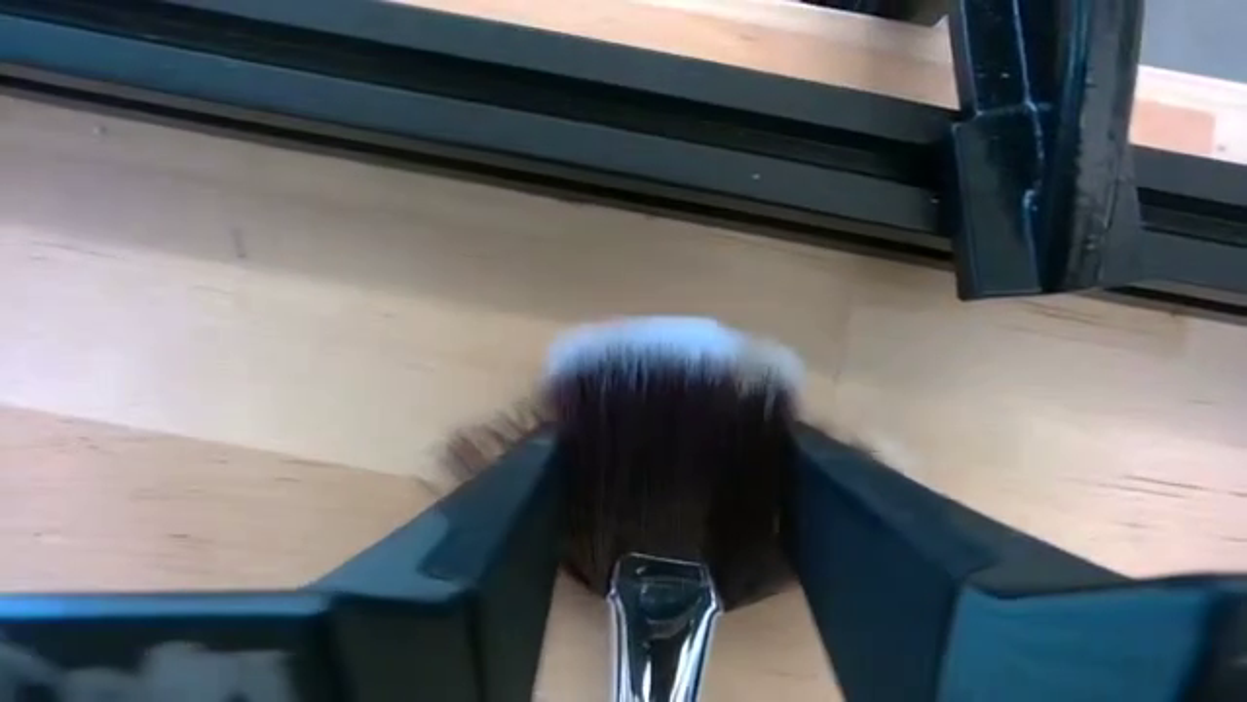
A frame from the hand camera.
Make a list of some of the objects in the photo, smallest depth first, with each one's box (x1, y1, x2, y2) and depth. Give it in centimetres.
- black plastic clamp: [945, 0, 1144, 298], 7.2 cm
- black metal rail: [0, 0, 1247, 314], 8.2 cm

